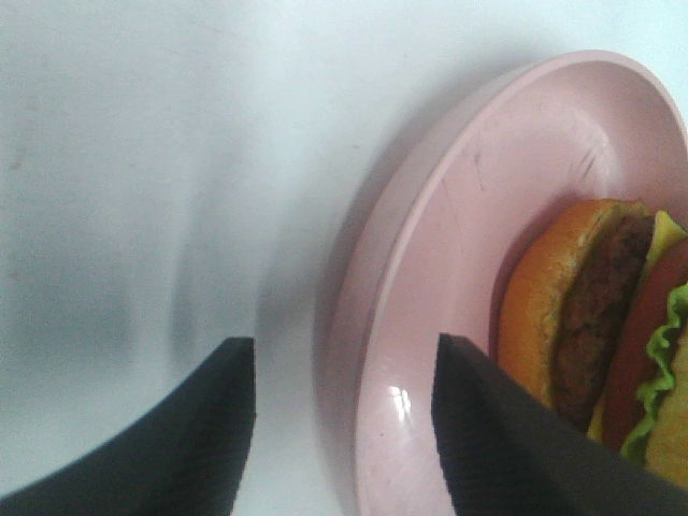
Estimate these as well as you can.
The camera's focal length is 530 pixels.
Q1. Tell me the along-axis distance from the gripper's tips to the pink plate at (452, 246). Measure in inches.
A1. It's 2.9 inches.

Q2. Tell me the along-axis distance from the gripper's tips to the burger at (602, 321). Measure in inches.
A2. It's 2.1 inches.

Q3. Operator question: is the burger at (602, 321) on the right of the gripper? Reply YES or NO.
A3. YES.

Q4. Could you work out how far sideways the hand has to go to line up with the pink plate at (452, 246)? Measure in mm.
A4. Roughly 40 millimeters right.

